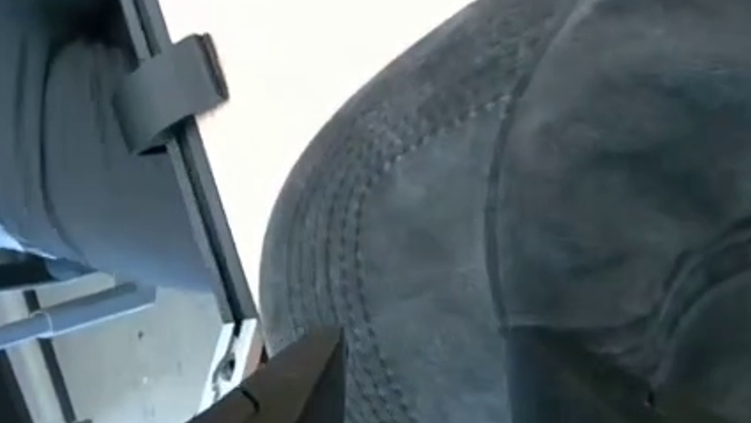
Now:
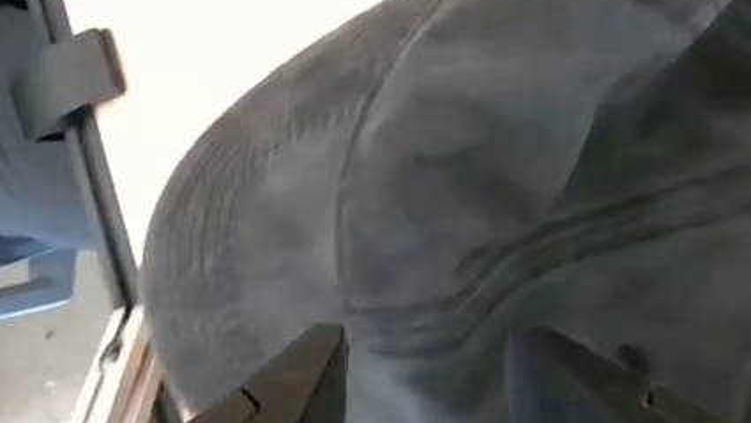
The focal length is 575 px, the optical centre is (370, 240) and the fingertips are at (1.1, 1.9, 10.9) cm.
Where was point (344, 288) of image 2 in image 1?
[500, 306]
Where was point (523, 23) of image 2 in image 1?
out of view
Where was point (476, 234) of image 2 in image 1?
[665, 243]
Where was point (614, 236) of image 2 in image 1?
out of view
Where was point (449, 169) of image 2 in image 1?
[630, 168]
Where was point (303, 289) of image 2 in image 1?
[447, 307]
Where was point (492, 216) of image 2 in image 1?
[680, 221]
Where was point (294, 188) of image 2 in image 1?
[431, 196]
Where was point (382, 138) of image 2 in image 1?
[541, 137]
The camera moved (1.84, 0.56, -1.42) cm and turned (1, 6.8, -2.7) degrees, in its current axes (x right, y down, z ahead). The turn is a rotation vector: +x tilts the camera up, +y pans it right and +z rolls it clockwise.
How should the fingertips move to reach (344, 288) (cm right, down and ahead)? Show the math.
Match in image 1: (500, 306)
Lens distortion: small
Corrected for the turn = (500, 306) rotated by (-1, -6.8, 2.7) degrees = (427, 319)
Disparity in x = 427 - 344 = 83 px
Pixels from centre = 427 - 370 = 57 px
Depth = (focal length · move right - pixels from centre · move ahead) / disparity = (575 · 1.84 - 57 · (-1.42)) / 83 = (1058 - (-80.94)) / 83 = 1138.94 / 83 = 13.7 cm
Right of the camera = (x - centre x) · depth / focal length = (344 - 370) · 13.7 / 575 = -0.6 cm
Down from the camera = (y - centre y) · depth / focal length = (288 - 240) · 13.7 / 575 = 1.1 cm
From the fingertips = (right, down, depth) - fingertips = (-0.6, 1.1, 13.7) - (1.1, 1.9, 10.9) = (-1.7, -0.8, 2.8) cm
Between the fingers? no
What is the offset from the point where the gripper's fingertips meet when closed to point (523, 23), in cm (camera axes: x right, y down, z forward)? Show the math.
Match in image 1: out of view, so can't triangulate
Depth ≈ 10.8 cm
Right of the camera = (x - centre x) · depth / focal length = (523 - 370) · 10.8 / 575 = 2.9 cm
Down from the camera = (y - centre y) · depth / focal length = (23 - 240) · 10.8 / 575 = -4.1 cm
From the fingertips = (right, down, depth) - fingertips = (2.9, -4.1, 10.8) - (1.1, 1.9, 10.9) = (1.8, -6.0, -0.1) cm
Between the fingers? no
